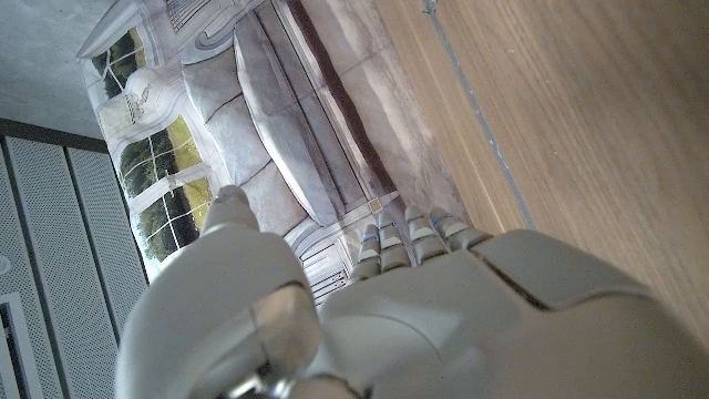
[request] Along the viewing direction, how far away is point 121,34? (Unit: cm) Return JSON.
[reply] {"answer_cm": 79.8}
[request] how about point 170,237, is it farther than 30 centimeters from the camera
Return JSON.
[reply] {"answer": true}
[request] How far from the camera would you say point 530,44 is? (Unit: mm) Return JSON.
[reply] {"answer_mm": 175}
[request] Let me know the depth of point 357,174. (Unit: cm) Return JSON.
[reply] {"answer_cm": 56.7}
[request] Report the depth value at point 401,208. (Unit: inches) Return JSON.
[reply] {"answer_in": 21.6}
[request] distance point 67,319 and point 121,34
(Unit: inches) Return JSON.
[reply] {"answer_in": 40.6}
